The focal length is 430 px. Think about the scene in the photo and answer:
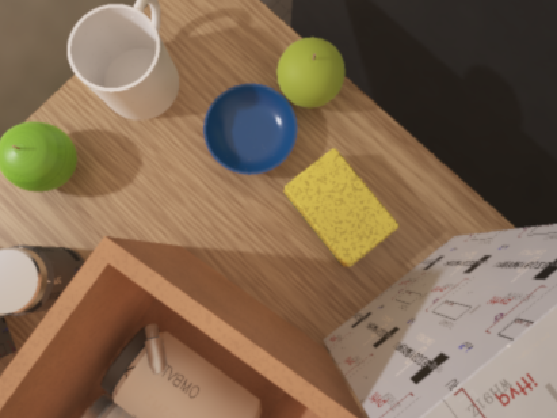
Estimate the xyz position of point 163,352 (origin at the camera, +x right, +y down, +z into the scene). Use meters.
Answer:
(-0.106, 0.131, 0.393)

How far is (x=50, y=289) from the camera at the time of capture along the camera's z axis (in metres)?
0.401

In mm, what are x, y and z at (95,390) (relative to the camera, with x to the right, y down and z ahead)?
(-199, 196, 466)

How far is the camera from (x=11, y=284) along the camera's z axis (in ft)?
1.254

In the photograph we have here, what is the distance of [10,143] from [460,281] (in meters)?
0.443

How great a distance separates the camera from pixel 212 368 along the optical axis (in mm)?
428

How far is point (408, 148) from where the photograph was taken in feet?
1.651

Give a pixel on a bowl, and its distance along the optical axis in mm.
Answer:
(250,129), 500 mm

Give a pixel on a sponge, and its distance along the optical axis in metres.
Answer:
(340, 208), 0.457 metres

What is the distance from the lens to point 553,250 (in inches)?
10.94

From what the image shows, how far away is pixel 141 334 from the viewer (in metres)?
0.415

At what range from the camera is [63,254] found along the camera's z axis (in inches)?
17.36

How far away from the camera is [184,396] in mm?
393
